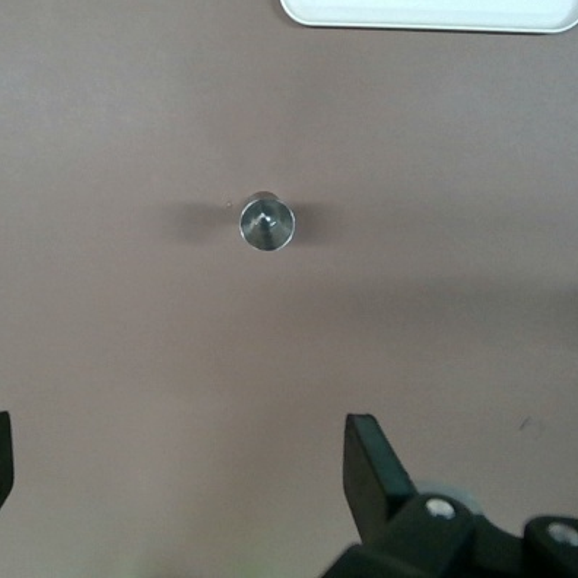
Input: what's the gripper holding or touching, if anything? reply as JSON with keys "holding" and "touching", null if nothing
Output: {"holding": null, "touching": null}
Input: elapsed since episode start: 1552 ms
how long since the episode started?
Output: 1552 ms
Input: What's the move from fingertips to the jigger at pixel <266, 224>, per gripper axis? A rough figure will do.
Output: Roughly 0.06 meters to the right, 0.04 meters up and 0.34 meters forward.
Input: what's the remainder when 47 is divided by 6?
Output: The remainder is 5.
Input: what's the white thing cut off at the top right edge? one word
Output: Tray
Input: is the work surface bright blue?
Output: No, it's a dull beige-brown.
